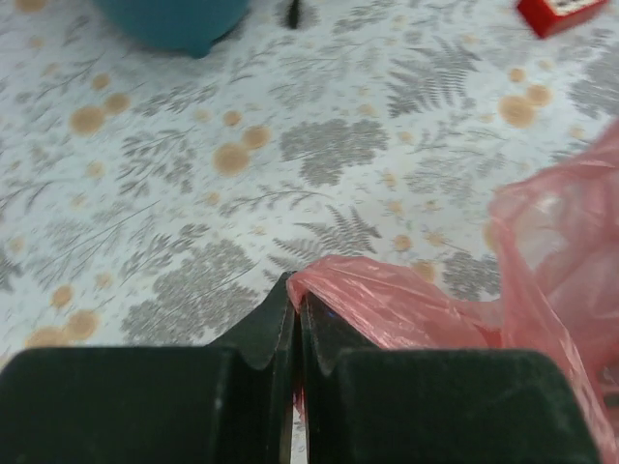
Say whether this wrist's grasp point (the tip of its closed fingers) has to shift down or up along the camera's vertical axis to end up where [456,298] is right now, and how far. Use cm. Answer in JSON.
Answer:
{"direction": "down", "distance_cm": 5.1}

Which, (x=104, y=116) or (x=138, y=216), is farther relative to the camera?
(x=104, y=116)

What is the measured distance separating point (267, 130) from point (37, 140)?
10.74 inches

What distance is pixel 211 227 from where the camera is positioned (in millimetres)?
424

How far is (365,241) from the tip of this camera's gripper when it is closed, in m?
0.29

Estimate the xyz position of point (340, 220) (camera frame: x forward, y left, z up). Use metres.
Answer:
(0.432, -0.044, 0.017)

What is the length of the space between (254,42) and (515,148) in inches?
14.08

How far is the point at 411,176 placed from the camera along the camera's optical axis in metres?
0.45

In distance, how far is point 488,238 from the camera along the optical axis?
43.4cm

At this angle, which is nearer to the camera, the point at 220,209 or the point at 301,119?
the point at 220,209

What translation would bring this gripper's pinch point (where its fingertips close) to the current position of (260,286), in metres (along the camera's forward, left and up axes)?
(0.260, 0.043, -0.037)

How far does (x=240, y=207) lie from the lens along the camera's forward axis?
432 mm

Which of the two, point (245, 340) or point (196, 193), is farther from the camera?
point (196, 193)

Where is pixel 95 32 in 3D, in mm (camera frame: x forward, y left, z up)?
(488, 269, 265)

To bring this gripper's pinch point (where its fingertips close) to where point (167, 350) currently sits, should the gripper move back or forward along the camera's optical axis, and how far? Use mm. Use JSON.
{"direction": "back", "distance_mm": 115}

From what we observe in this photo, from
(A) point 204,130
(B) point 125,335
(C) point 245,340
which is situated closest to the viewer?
(C) point 245,340

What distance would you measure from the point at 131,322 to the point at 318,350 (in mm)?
374

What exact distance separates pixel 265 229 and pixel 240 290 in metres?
0.07

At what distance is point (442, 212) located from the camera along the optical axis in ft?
1.44

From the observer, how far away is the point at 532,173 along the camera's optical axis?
0.46 m

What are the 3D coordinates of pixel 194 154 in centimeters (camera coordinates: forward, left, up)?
(44.7, 12.6, 9.6)

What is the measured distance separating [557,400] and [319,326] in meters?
0.06

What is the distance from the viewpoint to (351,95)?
477mm

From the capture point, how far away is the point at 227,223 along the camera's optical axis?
42.6 cm

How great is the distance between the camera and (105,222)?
421 millimetres

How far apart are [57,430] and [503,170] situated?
51.1 cm

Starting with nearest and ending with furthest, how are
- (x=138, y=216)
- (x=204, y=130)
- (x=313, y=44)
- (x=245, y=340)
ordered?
(x=245, y=340) → (x=138, y=216) → (x=204, y=130) → (x=313, y=44)
